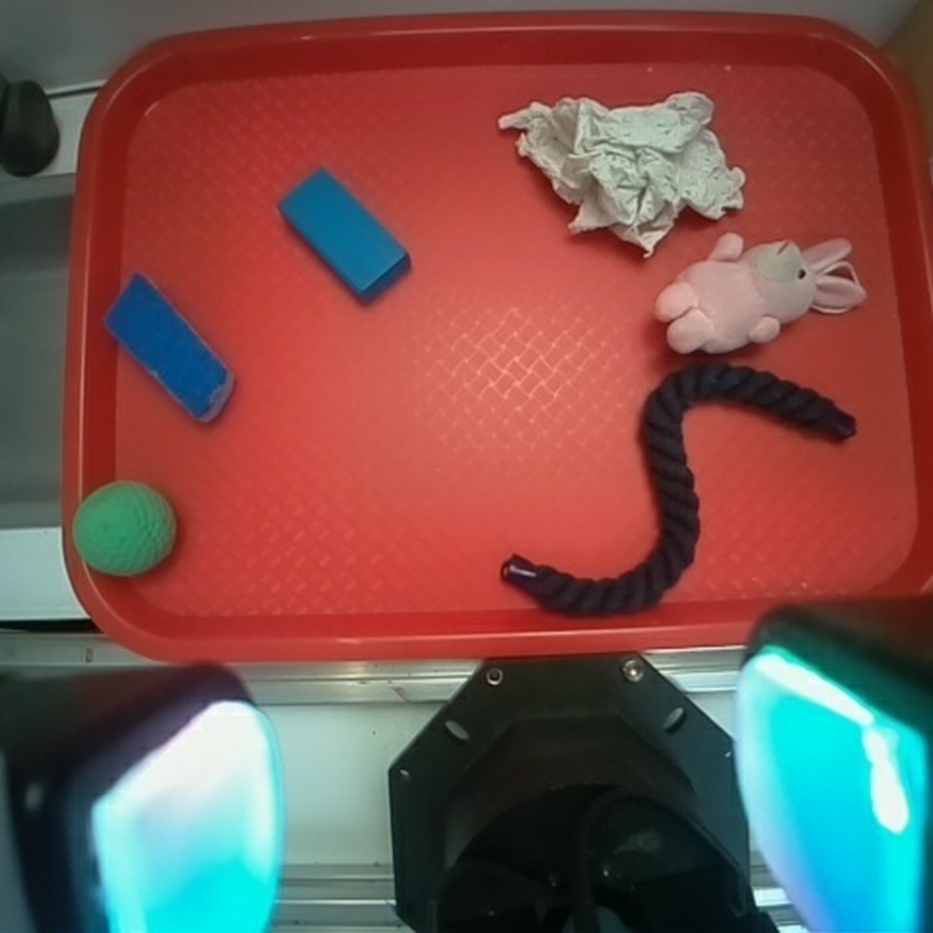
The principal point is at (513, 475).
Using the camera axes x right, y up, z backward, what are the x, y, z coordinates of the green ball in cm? (-16.4, -2.3, -26.7)
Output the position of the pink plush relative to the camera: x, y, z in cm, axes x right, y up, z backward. (10.3, 7.6, -27.0)
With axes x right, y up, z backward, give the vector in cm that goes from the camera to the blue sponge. (-15.2, 5.7, -28.0)
